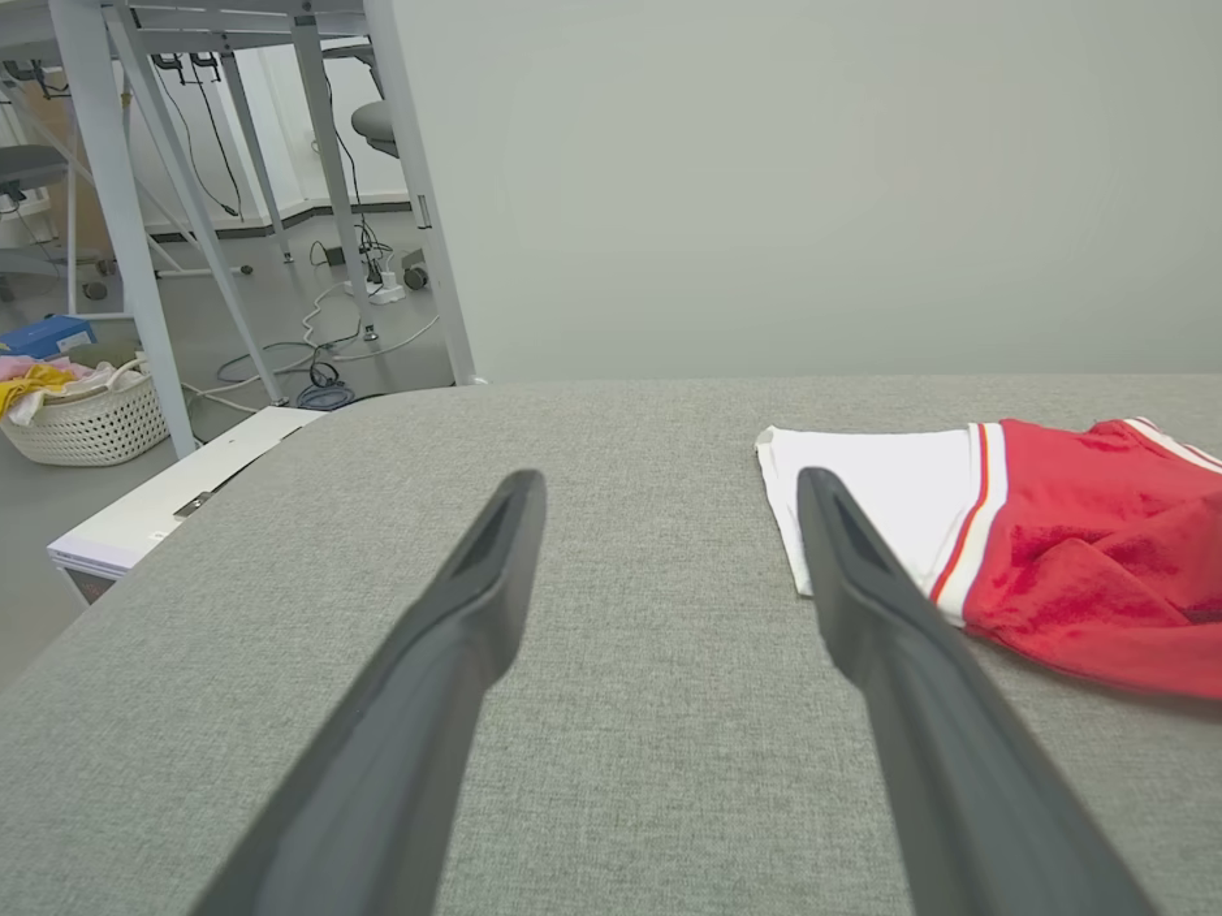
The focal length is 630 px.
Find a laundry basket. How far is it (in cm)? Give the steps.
Location: (98, 427)
Edge pixels: (72, 395), (101, 465)
Size in pixels = sqrt((101 - 72)**2 + (465 - 395)**2) = 76 px
Actual size ~ 13.3 cm
Distance from the camera = focal length * actual size / size in pixels = 630 * 13.3 / 76 = 110.2 cm
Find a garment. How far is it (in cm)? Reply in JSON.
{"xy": [1184, 577], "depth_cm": 22.8}
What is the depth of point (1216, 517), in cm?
22.7
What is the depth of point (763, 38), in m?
0.543
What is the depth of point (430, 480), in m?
0.368
